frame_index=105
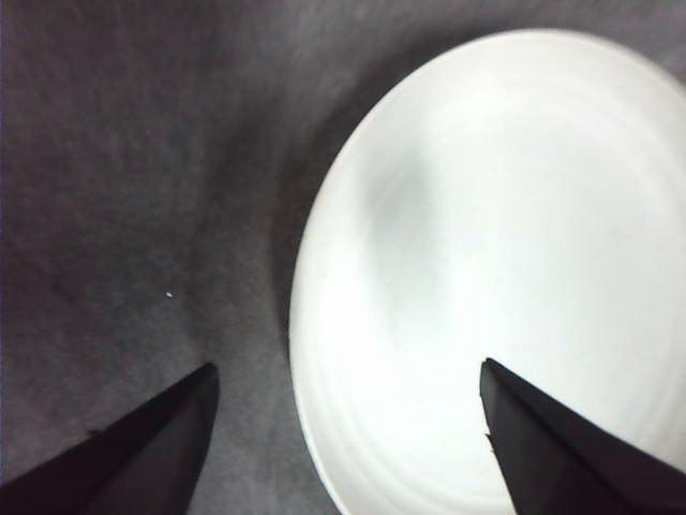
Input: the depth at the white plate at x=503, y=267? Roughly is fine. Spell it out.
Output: Nineteen centimetres
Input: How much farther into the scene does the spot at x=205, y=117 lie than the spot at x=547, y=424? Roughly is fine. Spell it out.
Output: Seven centimetres
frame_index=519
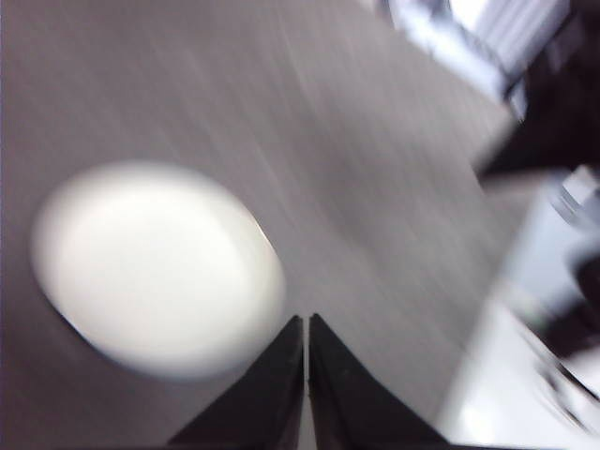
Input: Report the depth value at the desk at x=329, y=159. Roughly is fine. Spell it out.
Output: Sixty-one centimetres
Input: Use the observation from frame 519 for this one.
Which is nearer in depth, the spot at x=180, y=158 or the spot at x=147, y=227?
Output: The spot at x=147, y=227
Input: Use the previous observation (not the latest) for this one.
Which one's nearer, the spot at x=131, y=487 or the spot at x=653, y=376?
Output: The spot at x=131, y=487
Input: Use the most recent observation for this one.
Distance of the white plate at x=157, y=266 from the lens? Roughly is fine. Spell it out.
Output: Forty-one centimetres
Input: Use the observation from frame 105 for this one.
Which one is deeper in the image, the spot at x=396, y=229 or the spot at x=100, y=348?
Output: The spot at x=396, y=229
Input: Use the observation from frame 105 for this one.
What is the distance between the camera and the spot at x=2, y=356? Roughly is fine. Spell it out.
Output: Fourteen centimetres
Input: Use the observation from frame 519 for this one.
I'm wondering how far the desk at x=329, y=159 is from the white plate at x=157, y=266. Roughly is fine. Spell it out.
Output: Thirty centimetres
